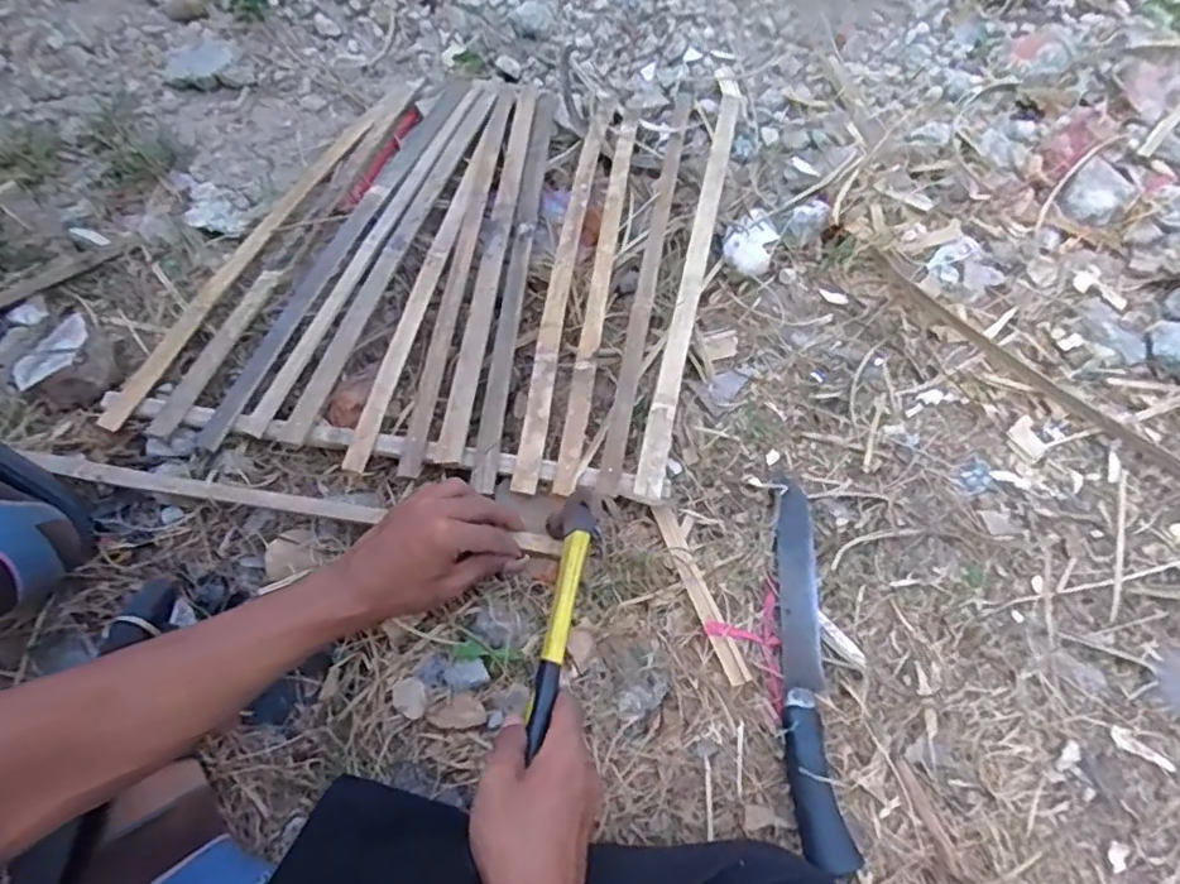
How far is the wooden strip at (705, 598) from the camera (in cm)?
57.7
